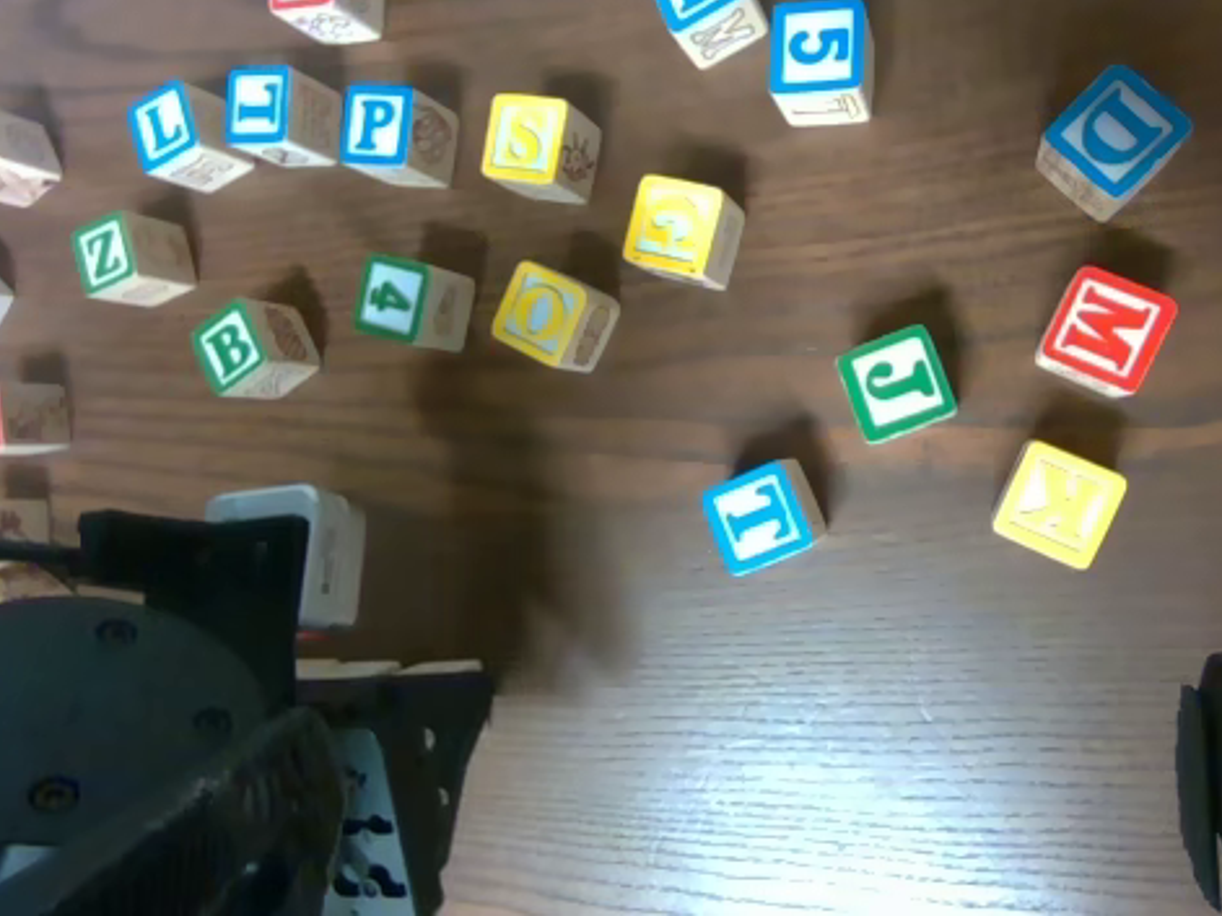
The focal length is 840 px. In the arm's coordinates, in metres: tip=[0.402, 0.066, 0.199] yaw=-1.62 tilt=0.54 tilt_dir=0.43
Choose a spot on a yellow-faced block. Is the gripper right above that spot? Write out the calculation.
Yellow-faced block: at (1059, 504)
Going straight down, the gripper lands at: (895, 571)
Gap right in the image ≈ 0.052 m
Gap up in the image ≈ 0.025 m
Image right, in the arm's axes = (cos(yaw), sin(yaw)) = (cos(-1.62), sin(-1.62)) = (-0.049, -0.999)
Image up, in the arm's axes = (-sin(yaw), cos(yaw)) = (0.999, -0.049)
Move = gap right * image right + gap up * image up = 0.052 * (-0.049, -0.999) + 0.025 * (0.999, -0.049) = (0.022, -0.053) m
Target = tip + move = (0.402, 0.066) + (0.022, -0.053) = (0.424, 0.013) m
Distance to move = sqrt(0.022^2 + (-0.053)^2) = 0.057 m
Lined up (within 0.02 m)? 0.057 >= 0.02, so no
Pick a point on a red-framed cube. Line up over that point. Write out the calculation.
Red-framed cube: at (1098, 349)
Going straight down, the gripper lands at: (895, 571)
Gap right in the image ≈ 0.063 m
Gap up in the image ≈ 0.070 m
Image right, in the arm's axes = (cos(yaw), sin(yaw)) = (cos(-1.62), sin(-1.62)) = (-0.049, -0.999)
Image up, in the arm's axes = (-sin(yaw), cos(yaw)) = (0.999, -0.049)
Move = gap right * image right + gap up * image up = 0.063 * (-0.049, -0.999) + 0.070 * (0.999, -0.049) = (0.067, -0.066) m
Target = tip + move = (0.402, 0.066) + (0.067, -0.066) = (0.469, 0.000) m
Distance to move = sqrt(0.067^2 + (-0.066)^2) = 0.094 m
Lined up before moving (within 0.02 m)? 0.094 >= 0.02, so no
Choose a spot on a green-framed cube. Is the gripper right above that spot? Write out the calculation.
Green-framed cube: at (896, 385)
Going straight down, the gripper lands at: (895, 571)
Gap right in the image ≈ 0.003 m
Gap up in the image ≈ 0.061 m
Image right, in the arm's axes = (cos(yaw), sin(yaw)) = (cos(-1.62), sin(-1.62)) = (-0.049, -0.999)
Image up, in the arm's axes = (-sin(yaw), cos(yaw)) = (0.999, -0.049)
Move = gap right * image right + gap up * image up = 0.003 * (-0.049, -0.999) + 0.061 * (0.999, -0.049) = (0.061, -0.006) m
Target = tip + move = (0.402, 0.066) + (0.061, -0.006) = (0.463, 0.060) m
Distance to move = sqrt(0.061^2 + (-0.006)^2) = 0.061 m
Lined up (within 0.02 m)? 0.061 >= 0.02, so no
